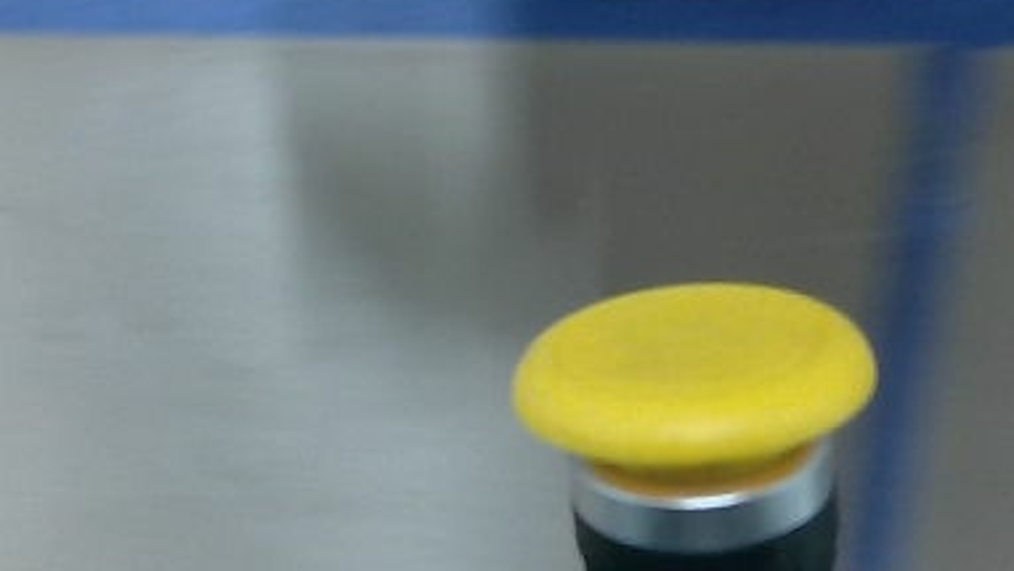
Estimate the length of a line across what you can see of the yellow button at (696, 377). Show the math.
True size ≈ 4.0 cm
Edge pixels: (516, 377), (874, 377)
Size in the image = 874 - 516 = 358 px
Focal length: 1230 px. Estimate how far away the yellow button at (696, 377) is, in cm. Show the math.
Distance = focal length · true size / size in the image = 1230 · 4.0 / 358 = 13.7 cm
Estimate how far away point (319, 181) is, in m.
0.21
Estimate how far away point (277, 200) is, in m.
0.22
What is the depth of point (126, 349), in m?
0.22
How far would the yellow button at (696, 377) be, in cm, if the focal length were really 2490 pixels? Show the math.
Distance = focal length · true size / size in the image = 2490 · 4.0 / 358 = 27.8 cm
